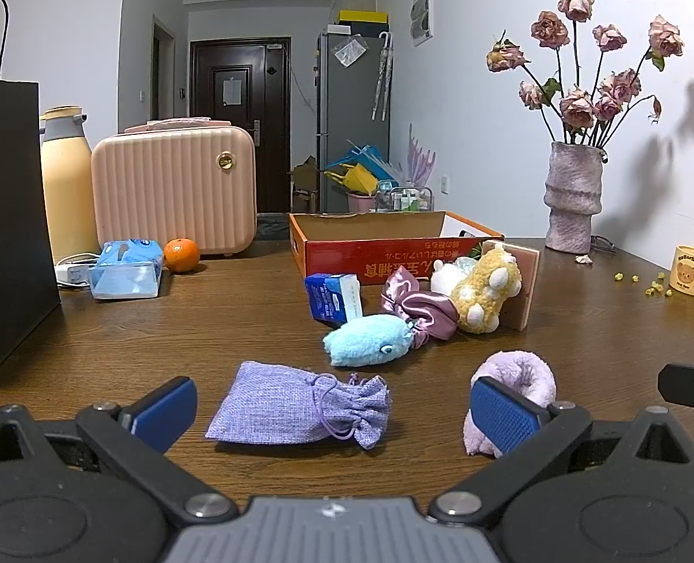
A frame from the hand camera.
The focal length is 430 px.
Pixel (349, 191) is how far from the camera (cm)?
roughly 309.9 cm

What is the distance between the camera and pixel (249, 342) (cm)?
roughly 47.0 cm

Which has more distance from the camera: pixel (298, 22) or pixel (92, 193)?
pixel (298, 22)

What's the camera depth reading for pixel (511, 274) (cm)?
roughly 45.7 cm

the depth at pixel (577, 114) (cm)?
roughly 65.3 cm

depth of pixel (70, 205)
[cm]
roughly 68.8 cm

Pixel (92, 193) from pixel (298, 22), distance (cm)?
roughly 465.4 cm

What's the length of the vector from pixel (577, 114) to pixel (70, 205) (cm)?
roughly 95.7 cm

